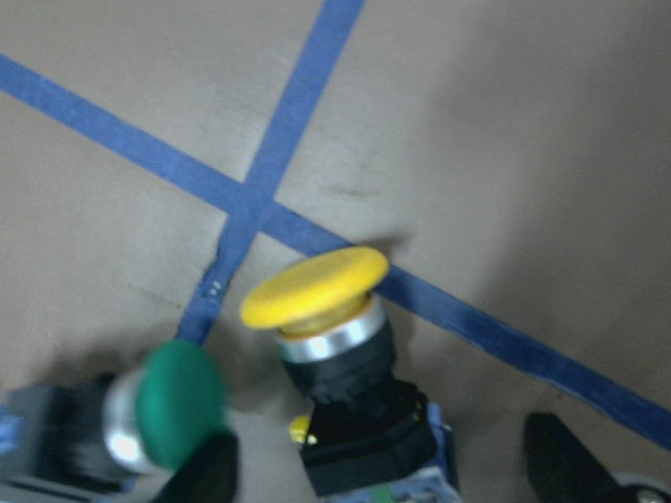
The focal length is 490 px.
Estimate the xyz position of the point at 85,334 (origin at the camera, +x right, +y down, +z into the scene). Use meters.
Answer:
(-0.084, 0.027, 0.161)

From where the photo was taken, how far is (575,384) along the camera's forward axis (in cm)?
13.9

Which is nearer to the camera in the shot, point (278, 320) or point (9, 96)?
point (278, 320)

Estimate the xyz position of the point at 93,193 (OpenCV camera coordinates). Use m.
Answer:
(-0.076, -0.019, 0.151)

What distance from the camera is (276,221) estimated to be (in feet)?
0.47

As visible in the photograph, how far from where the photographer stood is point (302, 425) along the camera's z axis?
14.0 cm

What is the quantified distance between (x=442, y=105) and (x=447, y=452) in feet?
0.31

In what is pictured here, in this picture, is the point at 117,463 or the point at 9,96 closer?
the point at 117,463

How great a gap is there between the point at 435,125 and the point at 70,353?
13.9cm

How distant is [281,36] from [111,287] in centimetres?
9.4

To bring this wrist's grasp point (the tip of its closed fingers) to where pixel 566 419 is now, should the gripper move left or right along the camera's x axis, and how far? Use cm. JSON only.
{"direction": "right", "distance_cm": 5.4}

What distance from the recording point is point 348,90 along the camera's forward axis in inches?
5.23

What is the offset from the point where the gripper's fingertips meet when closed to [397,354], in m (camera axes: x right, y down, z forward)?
(0.005, -0.027, -0.014)

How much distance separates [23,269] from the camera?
0.525ft

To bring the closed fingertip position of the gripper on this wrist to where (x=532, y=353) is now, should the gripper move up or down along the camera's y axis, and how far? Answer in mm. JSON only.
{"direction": "up", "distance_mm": 29}

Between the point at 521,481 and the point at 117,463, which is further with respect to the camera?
the point at 521,481

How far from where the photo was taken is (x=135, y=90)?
14.2 cm

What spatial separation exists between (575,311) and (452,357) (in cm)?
3.6

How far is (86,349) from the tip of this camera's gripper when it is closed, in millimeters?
100

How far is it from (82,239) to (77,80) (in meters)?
0.05

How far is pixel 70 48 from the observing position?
143mm

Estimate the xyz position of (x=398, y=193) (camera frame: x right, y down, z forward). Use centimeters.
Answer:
(1.7, -1.7, 13.6)

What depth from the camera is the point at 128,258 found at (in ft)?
0.50

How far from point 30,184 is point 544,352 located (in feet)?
0.54

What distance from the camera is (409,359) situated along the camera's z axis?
0.478 ft
